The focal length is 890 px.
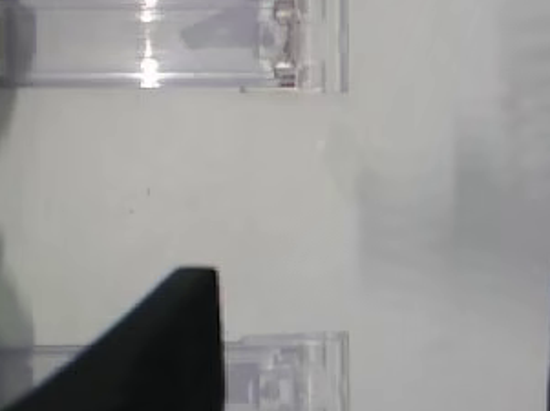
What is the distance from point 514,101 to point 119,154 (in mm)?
143

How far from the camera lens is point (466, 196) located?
1.034 feet

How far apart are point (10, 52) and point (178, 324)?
25.1 cm

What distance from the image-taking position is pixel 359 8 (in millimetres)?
314

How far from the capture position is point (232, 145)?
323 mm

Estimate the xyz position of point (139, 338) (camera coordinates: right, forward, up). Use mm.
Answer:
(-14, 99, -14)

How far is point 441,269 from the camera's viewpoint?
31.8 centimetres

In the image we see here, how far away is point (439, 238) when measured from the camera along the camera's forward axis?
31.7 cm

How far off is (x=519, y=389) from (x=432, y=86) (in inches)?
4.48

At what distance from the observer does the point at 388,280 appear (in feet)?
1.052

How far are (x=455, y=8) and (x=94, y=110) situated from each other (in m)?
0.134

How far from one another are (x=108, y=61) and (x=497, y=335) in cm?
17.0

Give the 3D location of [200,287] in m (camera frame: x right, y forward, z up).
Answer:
(-0.009, 0.112, -0.010)

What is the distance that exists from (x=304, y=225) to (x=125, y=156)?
2.70 inches

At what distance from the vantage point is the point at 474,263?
1.039 feet

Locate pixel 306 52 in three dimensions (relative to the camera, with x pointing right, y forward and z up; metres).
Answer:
(0.011, 0.318, 0.055)

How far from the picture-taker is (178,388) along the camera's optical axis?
10.3 cm

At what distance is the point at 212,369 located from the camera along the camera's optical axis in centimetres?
11.7
